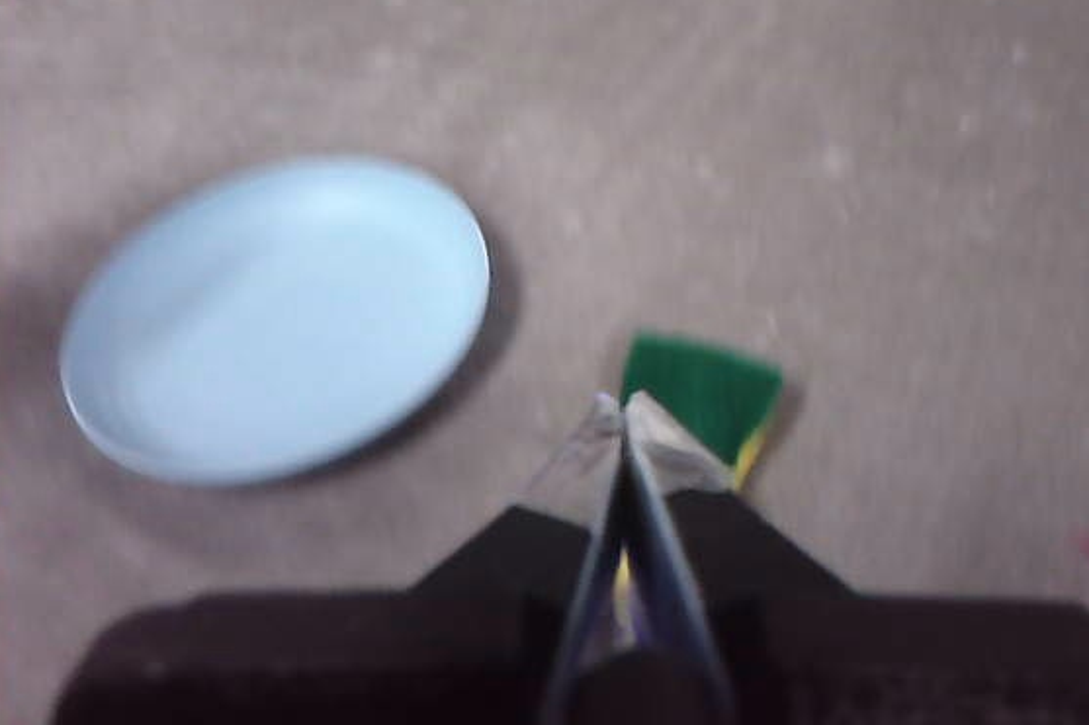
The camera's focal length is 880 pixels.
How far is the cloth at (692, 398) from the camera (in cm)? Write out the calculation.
Physical size ≈ 6.4 cm
Edge pixels: (624, 369), (764, 428)
Size in the image = sqrt((764 - 624)^2 + (428 - 369)^2) = 152 px
Depth = focal length * physical size / size in the image = 880 * 6.4 / 152 = 37.1 cm
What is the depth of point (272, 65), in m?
0.612
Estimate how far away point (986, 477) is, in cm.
36.8
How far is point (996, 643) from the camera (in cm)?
5.5
